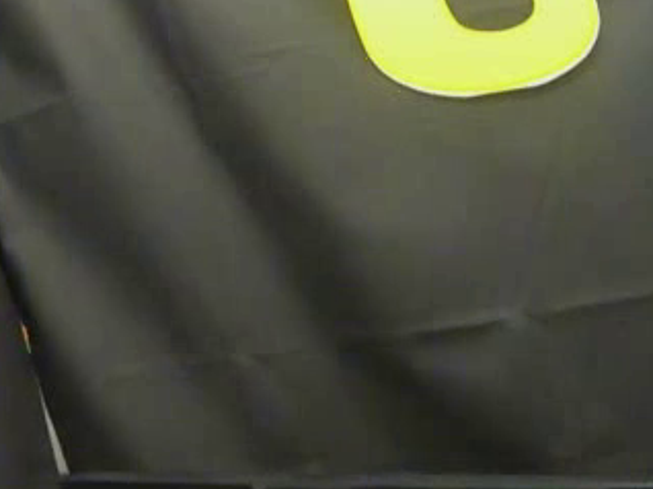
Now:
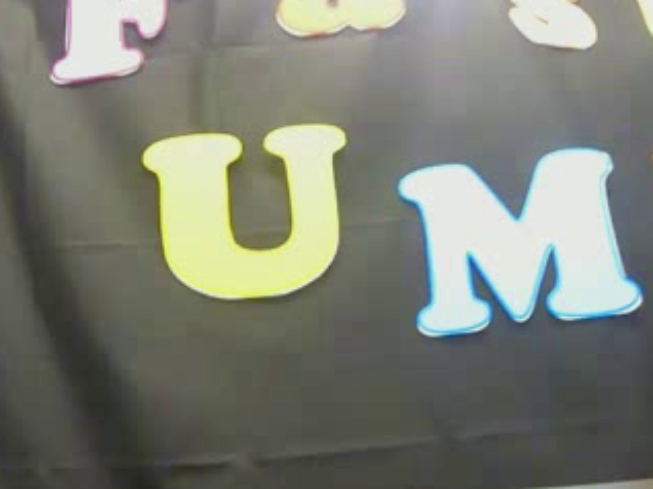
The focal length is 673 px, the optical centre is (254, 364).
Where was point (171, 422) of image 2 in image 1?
[417, 278]
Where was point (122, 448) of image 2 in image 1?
[355, 321]
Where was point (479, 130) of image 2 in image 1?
out of view
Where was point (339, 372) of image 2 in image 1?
[633, 195]
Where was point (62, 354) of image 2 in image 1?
[255, 204]
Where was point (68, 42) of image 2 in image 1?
out of view
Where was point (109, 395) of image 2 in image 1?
[328, 251]
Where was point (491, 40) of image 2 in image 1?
out of view
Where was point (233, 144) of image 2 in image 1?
out of view
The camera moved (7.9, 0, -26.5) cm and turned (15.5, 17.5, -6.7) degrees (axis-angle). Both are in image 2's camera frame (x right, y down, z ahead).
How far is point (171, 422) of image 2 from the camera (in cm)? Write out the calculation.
Match in image 1: (417, 278)
Lens distortion: too large to triangulate
Depth ≈ 100.3 cm
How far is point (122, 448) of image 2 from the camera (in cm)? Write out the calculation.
Match in image 1: (355, 321)
Lens distortion: too large to triangulate
Depth ≈ 99.8 cm
